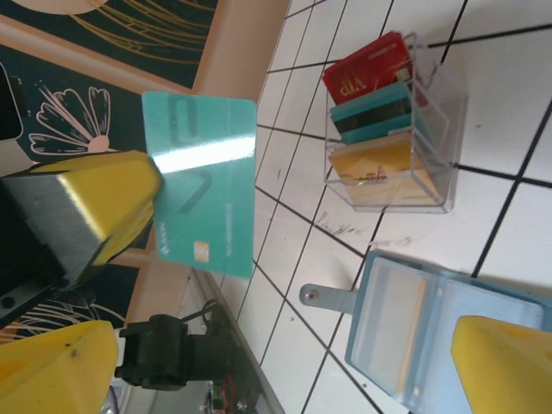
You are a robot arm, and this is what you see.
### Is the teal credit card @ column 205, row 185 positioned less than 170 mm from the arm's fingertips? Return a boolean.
true

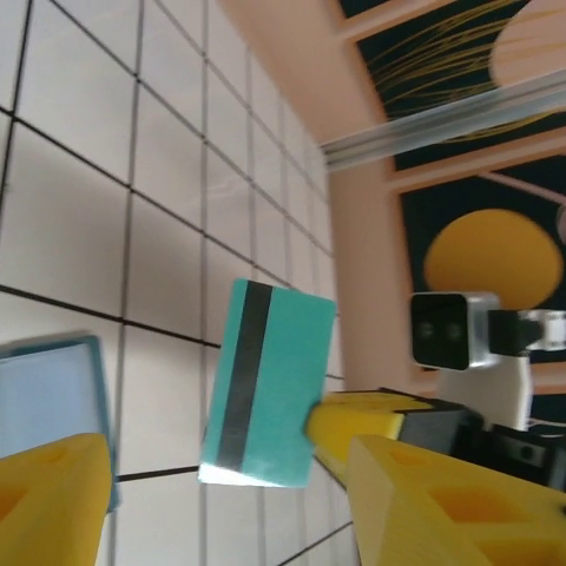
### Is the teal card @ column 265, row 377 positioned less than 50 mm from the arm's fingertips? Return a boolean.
false

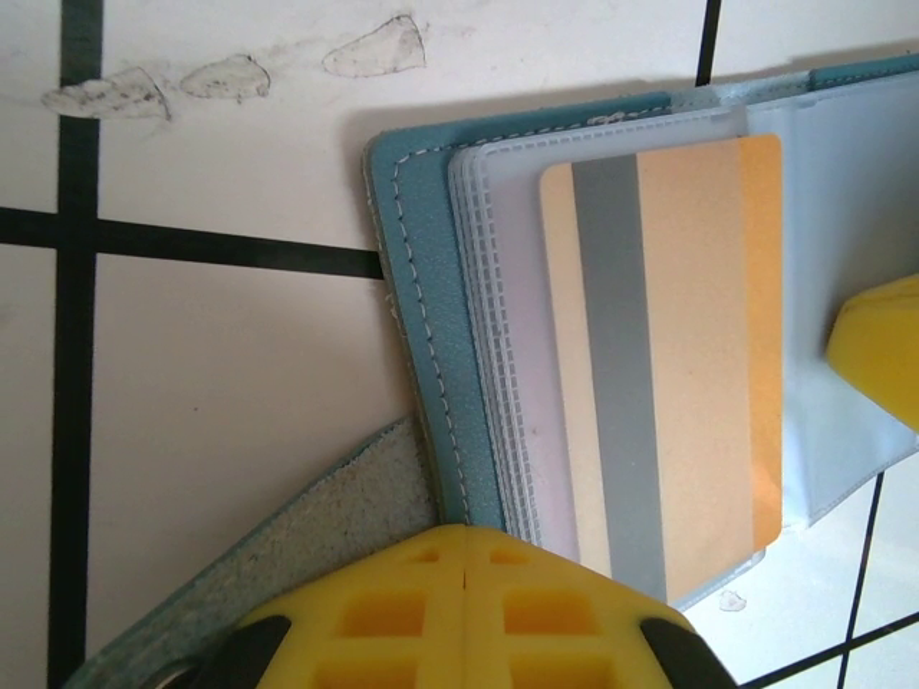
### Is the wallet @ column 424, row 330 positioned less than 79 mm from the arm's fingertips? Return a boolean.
true

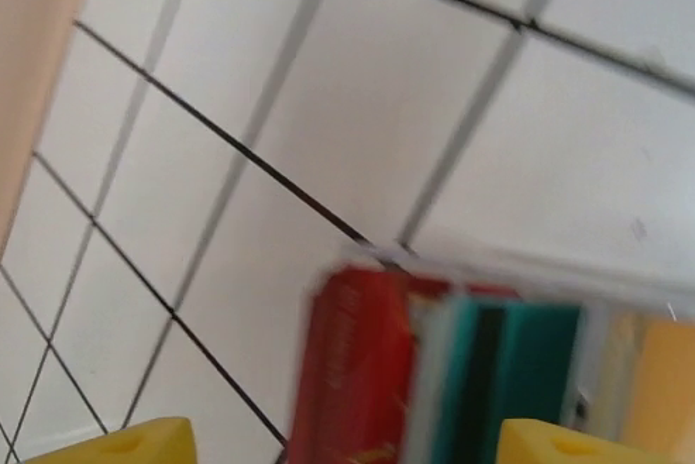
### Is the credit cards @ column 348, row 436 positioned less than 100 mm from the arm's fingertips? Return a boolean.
true

